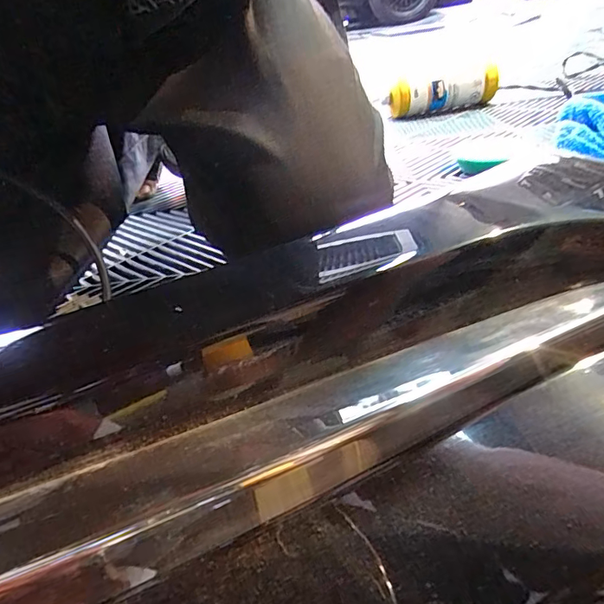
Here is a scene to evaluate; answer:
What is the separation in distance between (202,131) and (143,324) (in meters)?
0.154

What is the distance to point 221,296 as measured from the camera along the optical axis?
1.249 ft

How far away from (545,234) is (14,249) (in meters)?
0.351

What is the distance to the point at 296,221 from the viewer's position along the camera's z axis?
344 mm

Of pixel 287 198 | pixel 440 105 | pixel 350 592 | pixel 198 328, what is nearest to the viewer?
pixel 350 592

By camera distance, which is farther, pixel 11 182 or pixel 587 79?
pixel 587 79

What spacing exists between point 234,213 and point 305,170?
0.065 metres

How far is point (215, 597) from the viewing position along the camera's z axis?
0.476 feet

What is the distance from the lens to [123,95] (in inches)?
15.09

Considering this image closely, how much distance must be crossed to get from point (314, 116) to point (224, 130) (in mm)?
66

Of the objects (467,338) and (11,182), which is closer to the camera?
(467,338)

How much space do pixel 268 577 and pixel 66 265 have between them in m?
0.302

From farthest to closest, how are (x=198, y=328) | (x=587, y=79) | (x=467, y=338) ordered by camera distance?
1. (x=587, y=79)
2. (x=198, y=328)
3. (x=467, y=338)

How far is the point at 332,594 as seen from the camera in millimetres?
145

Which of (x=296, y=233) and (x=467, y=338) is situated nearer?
(x=467, y=338)

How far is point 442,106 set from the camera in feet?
3.108

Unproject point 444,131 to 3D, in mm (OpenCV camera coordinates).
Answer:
(242, -289, 848)

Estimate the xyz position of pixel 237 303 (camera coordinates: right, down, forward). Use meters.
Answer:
(-0.049, 0.001, 0.377)

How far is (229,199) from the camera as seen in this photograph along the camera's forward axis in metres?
0.370

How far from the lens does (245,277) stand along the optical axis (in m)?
0.374

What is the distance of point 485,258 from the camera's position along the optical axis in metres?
0.221

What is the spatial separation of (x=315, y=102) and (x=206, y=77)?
0.275 feet

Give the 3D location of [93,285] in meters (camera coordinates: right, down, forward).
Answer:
(-0.198, -0.016, 0.473)
